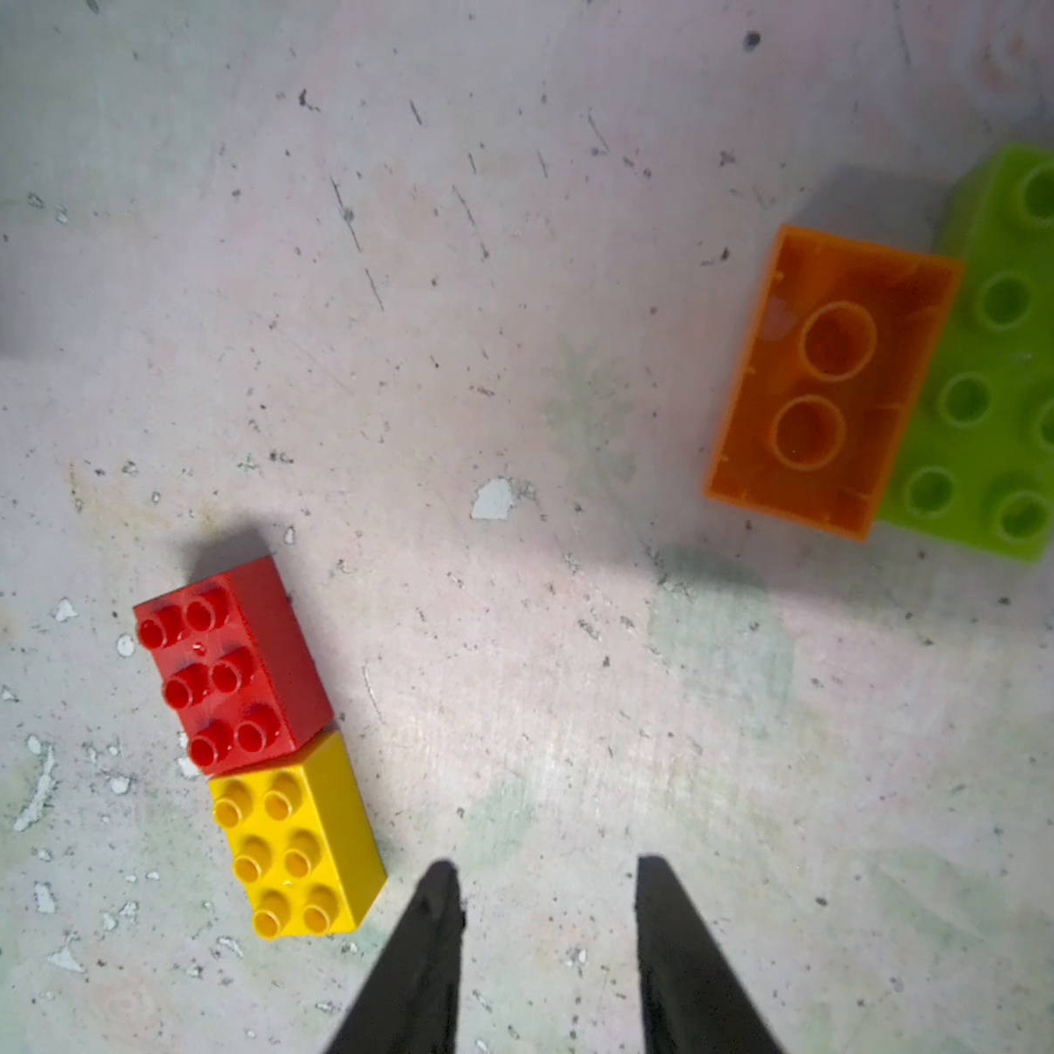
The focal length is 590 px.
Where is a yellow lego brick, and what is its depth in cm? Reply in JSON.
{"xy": [288, 810], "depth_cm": 15.6}
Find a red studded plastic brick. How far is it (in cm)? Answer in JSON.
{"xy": [223, 638], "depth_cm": 15.5}
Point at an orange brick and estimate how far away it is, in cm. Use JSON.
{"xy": [850, 313], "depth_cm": 10.5}
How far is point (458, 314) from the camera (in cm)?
14.6
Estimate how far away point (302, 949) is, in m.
0.194
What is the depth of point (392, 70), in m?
0.139
